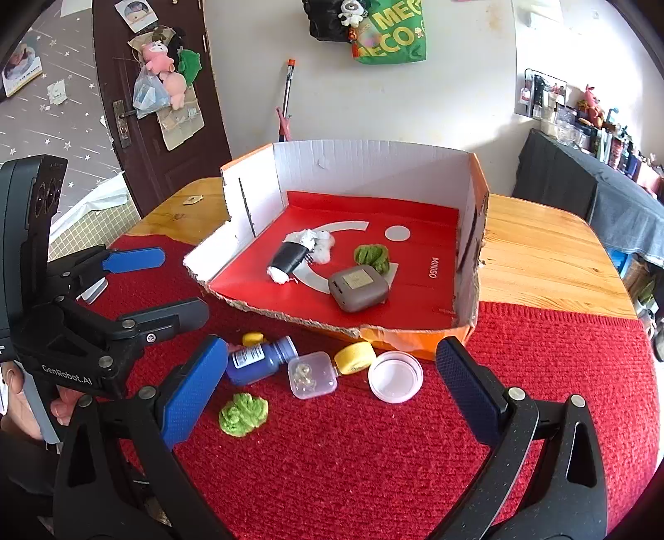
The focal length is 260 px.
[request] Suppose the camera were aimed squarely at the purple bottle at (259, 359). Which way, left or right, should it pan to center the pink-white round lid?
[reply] right
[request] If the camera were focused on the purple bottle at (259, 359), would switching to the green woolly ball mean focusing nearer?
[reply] no
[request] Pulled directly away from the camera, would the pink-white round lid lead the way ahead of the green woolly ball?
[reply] no
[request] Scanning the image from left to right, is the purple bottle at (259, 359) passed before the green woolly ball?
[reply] yes
